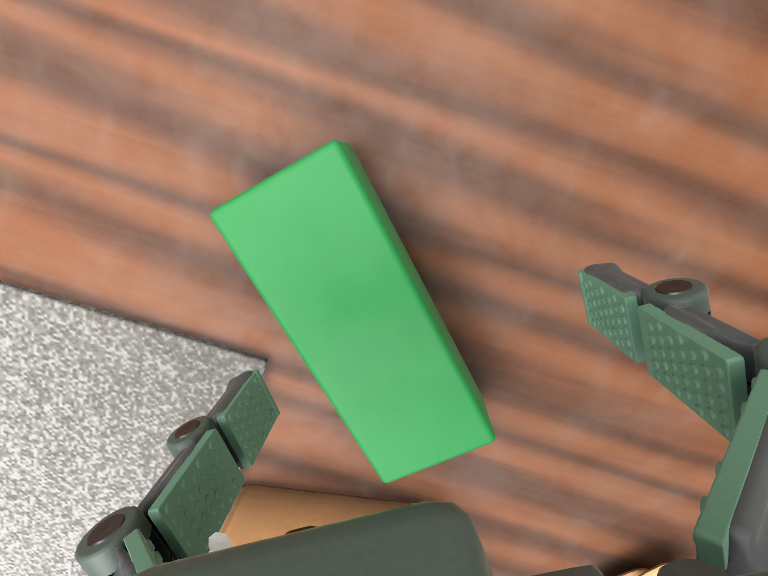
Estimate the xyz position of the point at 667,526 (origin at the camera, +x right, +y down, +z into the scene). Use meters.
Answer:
(0.230, 0.193, 0.324)

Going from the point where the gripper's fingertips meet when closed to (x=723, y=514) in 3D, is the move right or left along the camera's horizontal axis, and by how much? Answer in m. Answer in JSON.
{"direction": "right", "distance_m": 0.036}

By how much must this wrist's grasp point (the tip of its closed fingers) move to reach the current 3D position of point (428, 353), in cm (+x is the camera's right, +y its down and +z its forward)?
(1.1, 1.2, 5.9)

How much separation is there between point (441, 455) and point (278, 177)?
19.0 centimetres

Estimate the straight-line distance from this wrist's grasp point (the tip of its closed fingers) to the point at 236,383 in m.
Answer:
0.077

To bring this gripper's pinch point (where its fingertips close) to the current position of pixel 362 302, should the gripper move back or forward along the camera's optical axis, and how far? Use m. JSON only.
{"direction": "forward", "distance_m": 0.051}

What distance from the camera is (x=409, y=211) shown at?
0.831 ft

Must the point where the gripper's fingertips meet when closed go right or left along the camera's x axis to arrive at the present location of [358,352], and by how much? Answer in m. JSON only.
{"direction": "left", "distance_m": 0.029}

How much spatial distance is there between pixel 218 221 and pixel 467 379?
0.554 feet

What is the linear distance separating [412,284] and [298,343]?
7.4cm

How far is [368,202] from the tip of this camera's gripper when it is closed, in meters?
0.080

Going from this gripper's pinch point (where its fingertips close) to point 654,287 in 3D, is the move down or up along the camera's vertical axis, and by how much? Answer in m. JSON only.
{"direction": "up", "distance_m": 0.025}

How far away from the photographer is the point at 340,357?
0.232 meters

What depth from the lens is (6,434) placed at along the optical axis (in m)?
0.315

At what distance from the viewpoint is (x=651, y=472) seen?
30.8cm

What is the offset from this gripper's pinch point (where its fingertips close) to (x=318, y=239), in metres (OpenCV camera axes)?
(-0.048, -0.050, 0.040)

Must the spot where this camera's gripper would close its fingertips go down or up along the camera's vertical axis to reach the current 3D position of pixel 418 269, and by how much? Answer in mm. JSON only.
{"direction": "up", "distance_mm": 37}

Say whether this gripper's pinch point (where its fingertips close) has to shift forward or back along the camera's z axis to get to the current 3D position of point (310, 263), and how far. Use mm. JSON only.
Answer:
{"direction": "forward", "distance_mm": 45}

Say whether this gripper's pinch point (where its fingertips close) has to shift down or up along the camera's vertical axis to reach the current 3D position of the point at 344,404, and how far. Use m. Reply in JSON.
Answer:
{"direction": "down", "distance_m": 0.045}

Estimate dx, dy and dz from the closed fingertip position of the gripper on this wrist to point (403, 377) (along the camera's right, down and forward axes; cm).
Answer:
(-0.3, 2.7, 6.4)
